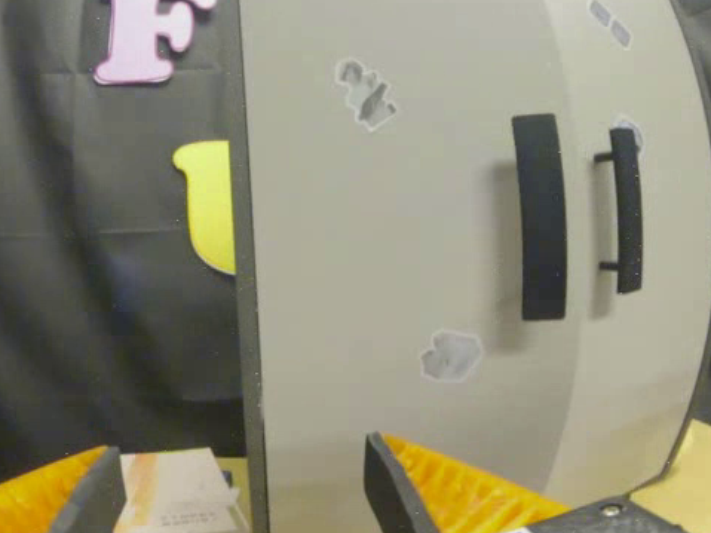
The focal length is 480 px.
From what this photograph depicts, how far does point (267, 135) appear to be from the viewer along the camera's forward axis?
0.39 meters

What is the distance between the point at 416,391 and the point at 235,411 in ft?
2.42

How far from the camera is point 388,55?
0.37 metres

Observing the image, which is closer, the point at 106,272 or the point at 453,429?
the point at 453,429

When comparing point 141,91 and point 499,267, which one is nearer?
point 499,267

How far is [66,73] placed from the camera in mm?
876

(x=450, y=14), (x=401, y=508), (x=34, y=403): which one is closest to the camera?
(x=401, y=508)

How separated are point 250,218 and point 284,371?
0.15 metres

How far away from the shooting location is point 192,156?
38.43 inches

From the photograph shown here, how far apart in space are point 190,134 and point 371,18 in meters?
0.74

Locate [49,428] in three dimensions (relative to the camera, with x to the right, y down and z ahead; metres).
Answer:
(-0.639, 0.439, 0.840)

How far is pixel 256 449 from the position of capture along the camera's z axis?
419 millimetres

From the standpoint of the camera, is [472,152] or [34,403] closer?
[472,152]

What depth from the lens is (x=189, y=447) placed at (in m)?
0.97

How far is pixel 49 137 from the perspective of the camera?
85.5 centimetres

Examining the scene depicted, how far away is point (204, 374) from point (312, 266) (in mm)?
708

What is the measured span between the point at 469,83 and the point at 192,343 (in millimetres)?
835

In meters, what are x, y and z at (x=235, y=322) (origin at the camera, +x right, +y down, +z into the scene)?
(-0.256, 0.143, 1.002)

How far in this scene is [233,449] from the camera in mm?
1011

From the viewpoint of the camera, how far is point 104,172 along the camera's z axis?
0.91 meters

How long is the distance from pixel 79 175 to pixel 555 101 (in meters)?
0.94

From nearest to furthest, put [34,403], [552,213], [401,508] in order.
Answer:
[401,508] → [552,213] → [34,403]

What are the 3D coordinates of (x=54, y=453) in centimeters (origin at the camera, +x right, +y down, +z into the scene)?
(-63.7, 51.5, 84.4)
